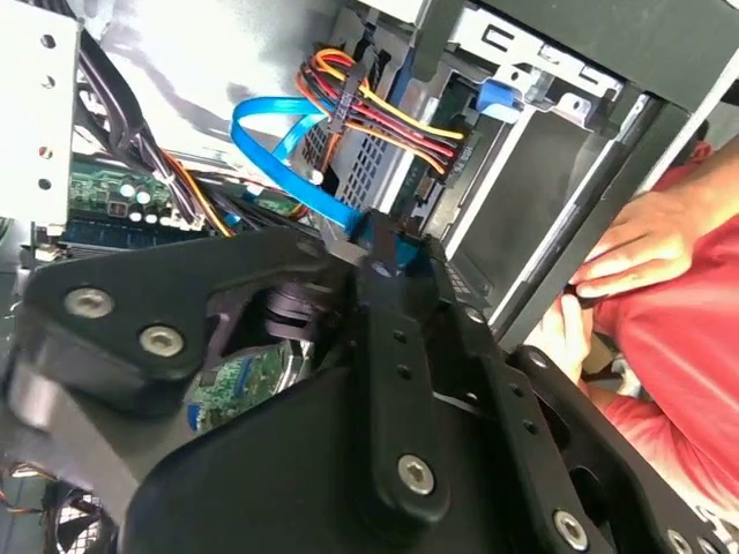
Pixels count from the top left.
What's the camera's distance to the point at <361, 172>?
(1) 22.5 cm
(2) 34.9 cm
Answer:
(1)
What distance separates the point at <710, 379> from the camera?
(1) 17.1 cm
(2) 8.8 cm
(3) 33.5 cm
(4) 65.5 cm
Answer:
(4)
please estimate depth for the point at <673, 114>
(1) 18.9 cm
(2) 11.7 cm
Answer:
(1)
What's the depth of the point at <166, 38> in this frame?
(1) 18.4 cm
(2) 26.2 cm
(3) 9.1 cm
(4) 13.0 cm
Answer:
(2)
